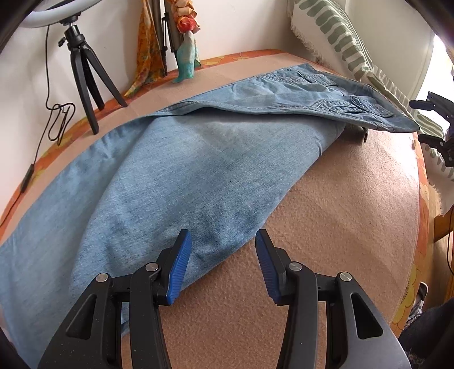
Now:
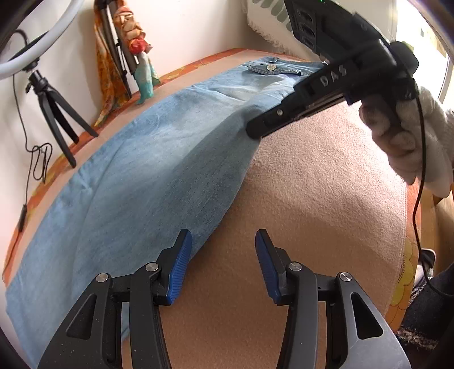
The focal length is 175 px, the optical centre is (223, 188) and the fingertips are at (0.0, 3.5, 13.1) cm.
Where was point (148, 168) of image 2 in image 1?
[186, 145]
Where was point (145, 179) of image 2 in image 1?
[182, 156]
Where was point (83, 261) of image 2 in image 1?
[94, 237]
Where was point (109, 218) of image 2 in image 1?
[136, 193]
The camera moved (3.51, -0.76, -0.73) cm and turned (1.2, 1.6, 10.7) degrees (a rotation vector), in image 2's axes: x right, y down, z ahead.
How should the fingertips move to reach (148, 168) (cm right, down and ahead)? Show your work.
In image 1: (186, 145)
Lens distortion: too large to triangulate
Estimated depth ~ 18.3 cm
Right of the camera ~ -8.5 cm
Down from the camera ~ -2.3 cm
Offset = (right, down, depth) - fingertips = (-8.5, -2.3, 18.3) - (0.0, 3.5, 13.1) = (-8.5, -5.8, 5.2) cm
Between the fingers? no
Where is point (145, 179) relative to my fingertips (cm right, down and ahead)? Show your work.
In image 1: (182, 156)
Lens distortion: too large to triangulate
Estimated depth ~ 17.2 cm
Right of the camera ~ -8.2 cm
Down from the camera ~ -1.0 cm
Offset = (right, down, depth) - fingertips = (-8.2, -1.0, 17.2) - (0.0, 3.5, 13.1) = (-8.2, -4.5, 4.1) cm
Between the fingers? no
